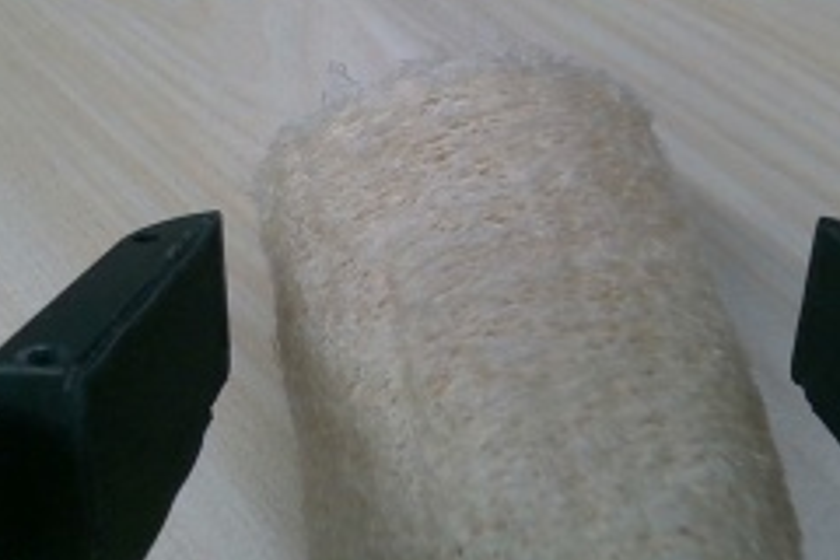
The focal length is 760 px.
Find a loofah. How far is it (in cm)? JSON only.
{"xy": [537, 456], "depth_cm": 7.9}
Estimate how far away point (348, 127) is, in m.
0.100
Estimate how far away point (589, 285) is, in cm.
8.8
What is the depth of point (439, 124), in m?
0.097
